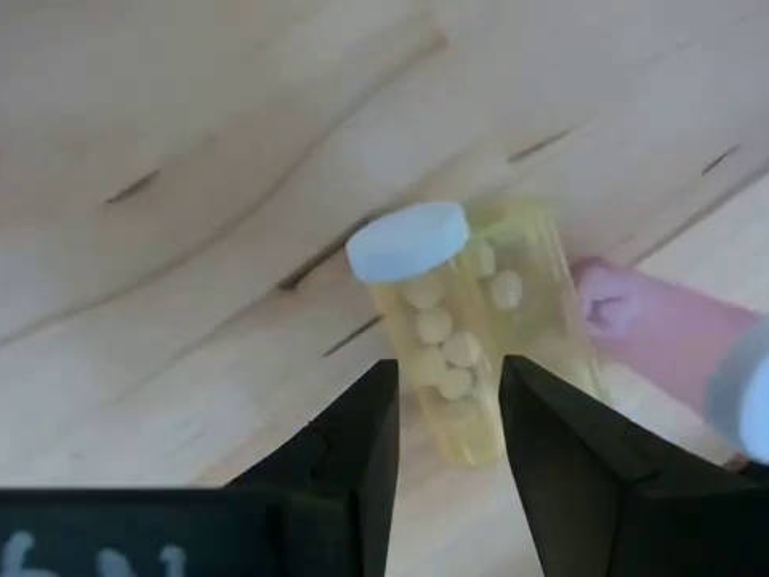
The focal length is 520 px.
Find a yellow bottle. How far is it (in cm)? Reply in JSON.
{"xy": [410, 254], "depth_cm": 11.3}
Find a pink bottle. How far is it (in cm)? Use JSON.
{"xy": [758, 369], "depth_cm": 8.8}
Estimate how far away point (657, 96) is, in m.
0.139
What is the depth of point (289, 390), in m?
0.133
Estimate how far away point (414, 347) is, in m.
0.131
